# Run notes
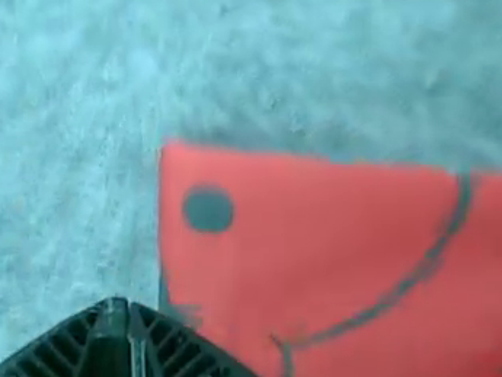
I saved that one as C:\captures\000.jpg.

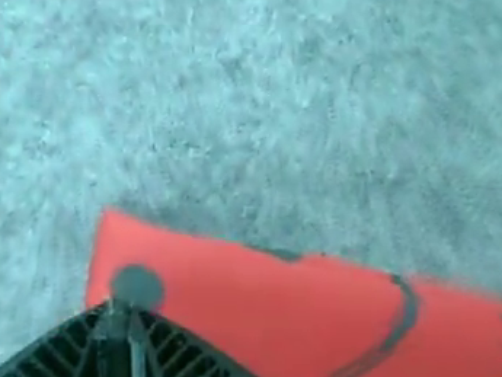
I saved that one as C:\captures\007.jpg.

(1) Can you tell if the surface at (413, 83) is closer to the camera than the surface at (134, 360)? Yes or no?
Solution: No.
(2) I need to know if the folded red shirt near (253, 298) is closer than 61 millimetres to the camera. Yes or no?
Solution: No.
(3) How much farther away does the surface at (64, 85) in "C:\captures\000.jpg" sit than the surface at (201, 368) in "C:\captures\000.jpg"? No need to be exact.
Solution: 43 millimetres.
